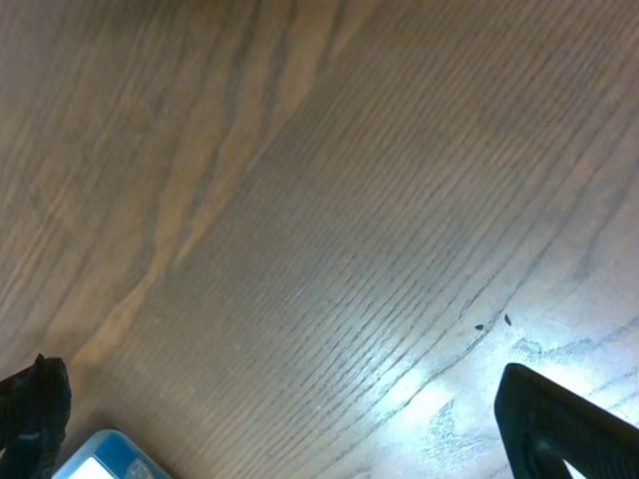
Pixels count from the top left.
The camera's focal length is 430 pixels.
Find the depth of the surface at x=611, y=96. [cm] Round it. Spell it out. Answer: twenty-two centimetres
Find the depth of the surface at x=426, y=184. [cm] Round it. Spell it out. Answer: twenty-four centimetres
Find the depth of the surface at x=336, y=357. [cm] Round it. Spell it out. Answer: twenty-seven centimetres
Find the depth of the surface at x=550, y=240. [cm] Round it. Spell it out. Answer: twenty-four centimetres
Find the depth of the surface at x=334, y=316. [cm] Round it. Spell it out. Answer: twenty-six centimetres
